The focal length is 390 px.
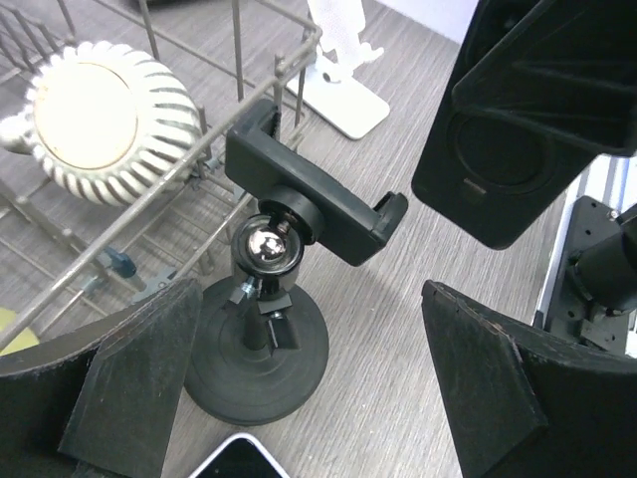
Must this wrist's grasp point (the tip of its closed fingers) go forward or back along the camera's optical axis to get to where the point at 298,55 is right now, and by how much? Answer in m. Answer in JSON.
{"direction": "forward", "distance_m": 0.058}

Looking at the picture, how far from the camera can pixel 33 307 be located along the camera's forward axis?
0.13m

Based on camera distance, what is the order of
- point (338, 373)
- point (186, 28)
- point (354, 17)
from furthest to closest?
1. point (186, 28)
2. point (354, 17)
3. point (338, 373)

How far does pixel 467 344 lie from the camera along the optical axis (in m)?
0.11

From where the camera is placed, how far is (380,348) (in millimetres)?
313

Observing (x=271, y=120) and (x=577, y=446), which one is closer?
(x=577, y=446)

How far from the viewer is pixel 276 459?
266 mm

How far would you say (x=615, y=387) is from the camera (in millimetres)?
55

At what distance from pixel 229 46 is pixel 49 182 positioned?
23.8cm

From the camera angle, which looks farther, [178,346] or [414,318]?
[414,318]

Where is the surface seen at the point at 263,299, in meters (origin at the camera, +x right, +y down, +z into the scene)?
(-0.023, 0.023, 0.158)

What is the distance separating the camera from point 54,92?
0.21m

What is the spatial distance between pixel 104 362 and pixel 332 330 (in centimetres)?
24.2

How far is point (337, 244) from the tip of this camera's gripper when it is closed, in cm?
2.1

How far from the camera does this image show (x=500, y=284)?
0.36 metres

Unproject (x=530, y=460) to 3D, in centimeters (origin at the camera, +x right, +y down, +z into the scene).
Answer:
(4.3, 4.4, 7.8)

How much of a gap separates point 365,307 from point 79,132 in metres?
0.23

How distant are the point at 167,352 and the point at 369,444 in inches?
8.47

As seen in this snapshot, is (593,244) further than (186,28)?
No

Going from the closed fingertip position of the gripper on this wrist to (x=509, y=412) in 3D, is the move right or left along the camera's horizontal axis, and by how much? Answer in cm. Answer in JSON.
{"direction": "right", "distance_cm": 4.5}

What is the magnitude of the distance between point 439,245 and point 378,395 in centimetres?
14.9

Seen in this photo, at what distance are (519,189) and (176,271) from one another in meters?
0.20

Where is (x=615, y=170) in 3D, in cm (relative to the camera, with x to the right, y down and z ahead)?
(35.0, -8.3, 45.7)

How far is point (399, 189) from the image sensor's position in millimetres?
387

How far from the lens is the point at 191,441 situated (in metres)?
0.26

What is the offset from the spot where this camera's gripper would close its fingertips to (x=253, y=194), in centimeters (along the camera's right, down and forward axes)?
(-2.3, -3.7, 0.8)

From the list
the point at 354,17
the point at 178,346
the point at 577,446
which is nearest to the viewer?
the point at 577,446
